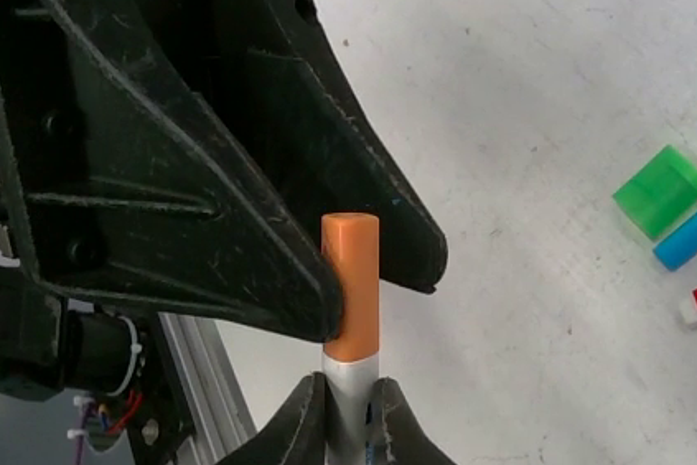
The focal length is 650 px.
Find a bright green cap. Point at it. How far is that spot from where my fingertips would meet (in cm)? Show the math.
Where the fingertips would meet: pixel (352, 393), depth ≈ 14.9 cm
Bright green cap: pixel (666, 187), depth ≈ 26.0 cm
Ahead = object depth - fingertip depth = 26.0 - 14.9 = 11.1 cm
Right of the fingertips ≈ 12.3 cm
Down from the fingertips ≈ -7.1 cm
Straight-line distance = sqrt(ahead^2 + right^2 + down^2) = sqrt(11.1^2 + 12.3^2 + (-7.1)^2) = 18.0 cm
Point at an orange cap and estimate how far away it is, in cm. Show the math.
Position in the image: (348, 233)
Edge pixels: (350, 213), (350, 361)
Span in the image = 361 - 213 = 148 px
Actual span ≈ 3.1 cm
Distance = focal length * actual span / span in the image = 650 * 3.1 / 148 = 13.6 cm
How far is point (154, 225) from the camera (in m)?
0.148
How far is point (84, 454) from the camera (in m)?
0.583
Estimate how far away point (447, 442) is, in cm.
32.3
